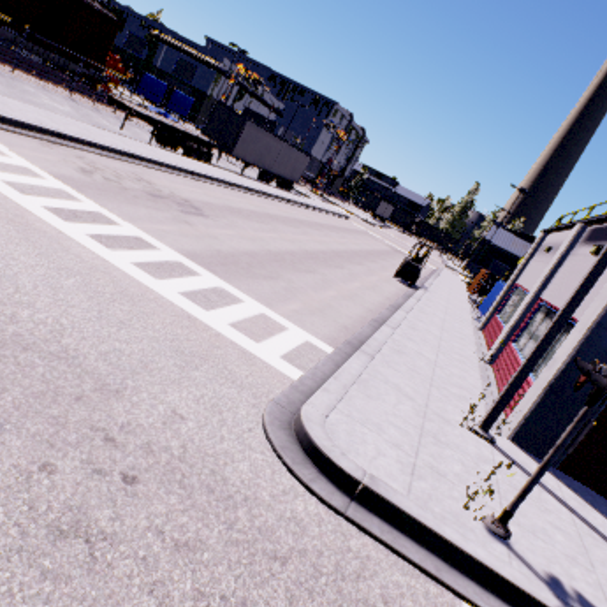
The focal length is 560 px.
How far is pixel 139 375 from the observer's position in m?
6.22

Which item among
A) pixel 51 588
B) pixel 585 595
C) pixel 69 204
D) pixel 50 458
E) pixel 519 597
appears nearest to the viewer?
pixel 51 588

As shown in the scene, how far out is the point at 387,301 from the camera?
69.4 feet

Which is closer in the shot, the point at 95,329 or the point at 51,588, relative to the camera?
the point at 51,588

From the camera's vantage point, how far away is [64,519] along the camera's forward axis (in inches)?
147

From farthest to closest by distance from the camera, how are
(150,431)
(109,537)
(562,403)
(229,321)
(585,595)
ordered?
(562,403)
(229,321)
(585,595)
(150,431)
(109,537)

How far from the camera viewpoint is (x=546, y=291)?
57.3 ft

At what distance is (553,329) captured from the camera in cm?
962

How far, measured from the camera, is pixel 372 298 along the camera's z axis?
20.0 meters

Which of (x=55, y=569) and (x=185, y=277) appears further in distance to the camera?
(x=185, y=277)

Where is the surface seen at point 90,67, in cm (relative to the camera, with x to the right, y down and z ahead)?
(-1414, -1539, 3723)

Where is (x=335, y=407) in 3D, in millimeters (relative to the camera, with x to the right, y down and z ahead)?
(411, 1442, 7645)

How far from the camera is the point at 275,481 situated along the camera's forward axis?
5652 millimetres

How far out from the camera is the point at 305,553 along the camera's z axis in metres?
4.82

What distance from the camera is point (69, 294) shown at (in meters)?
7.25

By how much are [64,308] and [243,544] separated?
3.88m

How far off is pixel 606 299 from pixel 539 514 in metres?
4.32

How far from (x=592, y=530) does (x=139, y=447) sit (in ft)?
22.9

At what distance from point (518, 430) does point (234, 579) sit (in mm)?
7953

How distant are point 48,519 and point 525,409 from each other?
9278mm

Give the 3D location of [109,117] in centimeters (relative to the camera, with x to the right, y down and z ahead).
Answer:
(-1125, -1063, 3249)

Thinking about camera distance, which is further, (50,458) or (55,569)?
(50,458)

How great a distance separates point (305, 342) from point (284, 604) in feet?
22.5
